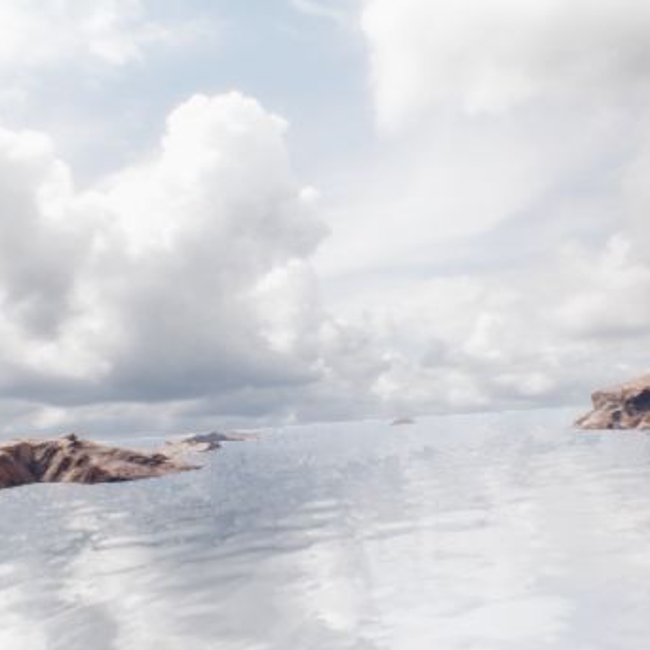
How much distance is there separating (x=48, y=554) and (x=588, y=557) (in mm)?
47530

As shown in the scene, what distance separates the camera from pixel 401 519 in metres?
61.5

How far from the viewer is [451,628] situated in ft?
102

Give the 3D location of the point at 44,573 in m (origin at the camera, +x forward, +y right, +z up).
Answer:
(47.91, -23.76, -21.45)

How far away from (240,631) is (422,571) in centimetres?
1539

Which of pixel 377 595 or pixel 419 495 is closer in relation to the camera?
pixel 377 595

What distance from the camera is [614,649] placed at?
89.7ft

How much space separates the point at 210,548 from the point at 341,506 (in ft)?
74.9

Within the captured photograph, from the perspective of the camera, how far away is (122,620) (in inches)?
1370

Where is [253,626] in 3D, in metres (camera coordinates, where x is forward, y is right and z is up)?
(32.72, -4.13, -17.49)

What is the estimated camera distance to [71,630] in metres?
33.6

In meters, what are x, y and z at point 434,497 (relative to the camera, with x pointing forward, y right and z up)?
(75.31, 13.41, -22.53)

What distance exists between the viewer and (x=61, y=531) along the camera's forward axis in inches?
2661

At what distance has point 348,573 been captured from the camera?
42.6 m

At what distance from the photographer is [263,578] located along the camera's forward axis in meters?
42.3

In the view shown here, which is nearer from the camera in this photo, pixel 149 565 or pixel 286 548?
pixel 149 565

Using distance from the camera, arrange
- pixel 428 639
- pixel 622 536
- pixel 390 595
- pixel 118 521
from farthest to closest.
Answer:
pixel 118 521
pixel 622 536
pixel 390 595
pixel 428 639

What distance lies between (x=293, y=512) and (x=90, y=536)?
23.2 meters

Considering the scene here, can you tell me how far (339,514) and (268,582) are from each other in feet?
88.3

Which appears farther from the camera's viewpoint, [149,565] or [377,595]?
[149,565]

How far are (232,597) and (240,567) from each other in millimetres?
7950

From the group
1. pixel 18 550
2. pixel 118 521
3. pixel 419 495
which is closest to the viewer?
pixel 18 550

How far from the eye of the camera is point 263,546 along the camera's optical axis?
53089 millimetres
